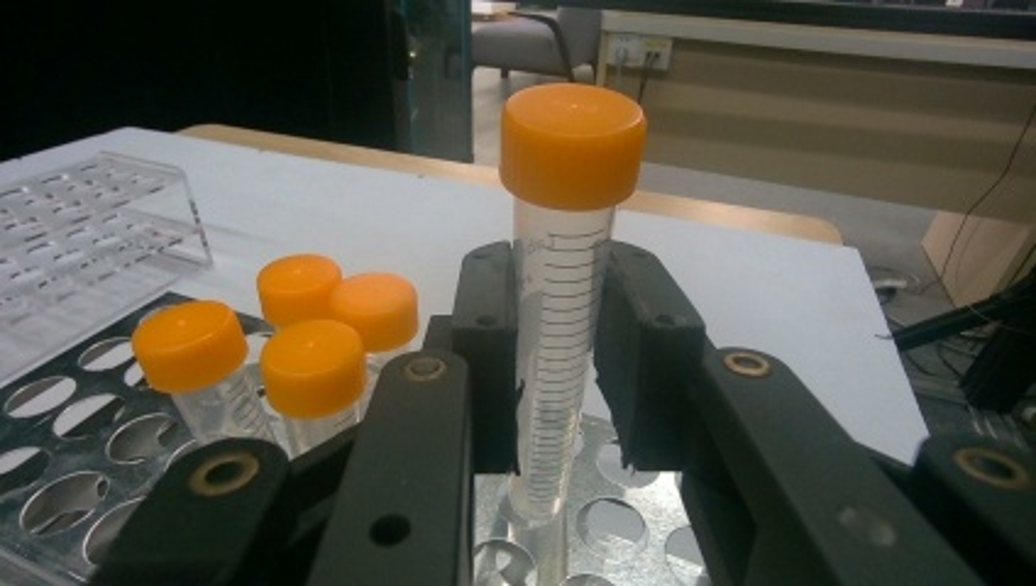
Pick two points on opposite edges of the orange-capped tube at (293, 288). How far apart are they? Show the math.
Actual size: about 1.9 cm
Edge pixels: (261, 296), (340, 279)
Size in the image = sqrt((340 - 261)^2 + (296 - 279)^2) = 81 px
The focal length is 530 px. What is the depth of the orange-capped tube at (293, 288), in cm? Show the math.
Depth = focal length * actual size / size in the image = 530 * 1.9 / 81 = 12.4 cm
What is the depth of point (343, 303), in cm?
12.7
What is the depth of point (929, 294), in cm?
169.1
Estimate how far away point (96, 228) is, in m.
0.302
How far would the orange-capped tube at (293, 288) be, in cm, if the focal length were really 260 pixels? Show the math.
Depth = focal length * actual size / size in the image = 260 * 1.9 / 81 = 6.1 cm
